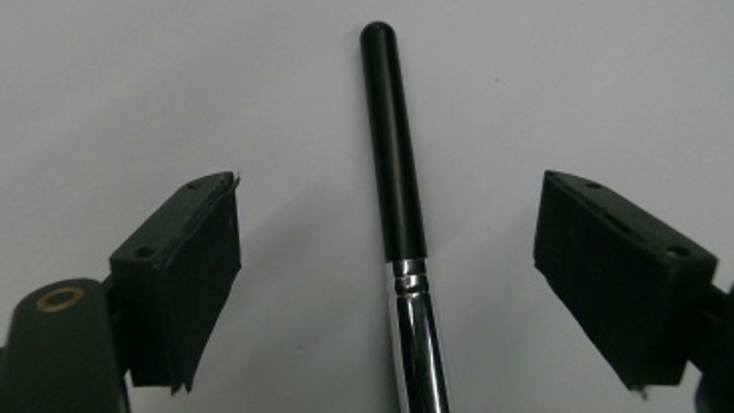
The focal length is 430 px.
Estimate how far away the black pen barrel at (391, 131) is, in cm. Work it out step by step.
Actual size ~ 7.4 cm
Opposite edges: (378, 22), (406, 258)
Size in the image = sqrt((406 - 378)**2 + (258 - 22)**2) = 238 px
Depth = focal length * actual size / size in the image = 430 * 7.4 / 238 = 13.4 cm
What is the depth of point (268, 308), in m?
0.12
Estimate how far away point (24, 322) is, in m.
0.06
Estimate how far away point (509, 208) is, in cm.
13.3
